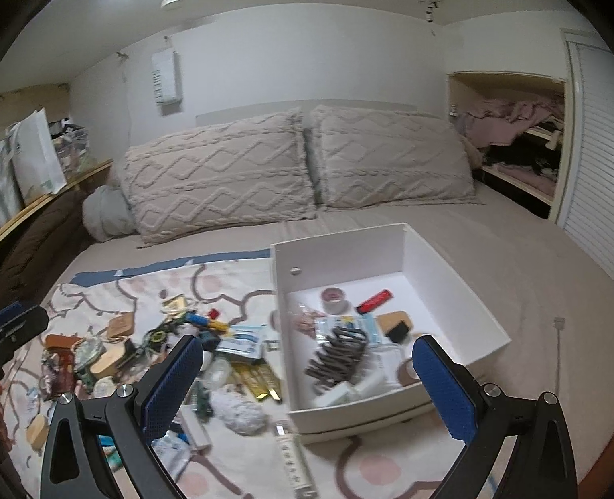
**Question:** What's the depth to point (416, 98)? In cm, please. Just the number.
**Answer:** 108.1

**Question:** What's the distance between point (416, 98) and point (190, 86)? In cm, please. Just the number.
**Answer:** 116.6

**Question:** Range to point (517, 309)? In cm, please. Just the number.
**Answer:** 36.5

**Question:** I need to know which is nearer the camera, point (275, 96) or point (352, 297).
**Answer:** point (352, 297)

**Question:** From this vantage point, how far off is point (190, 86)? In cm, please. Just the number.
**Answer:** 91.8

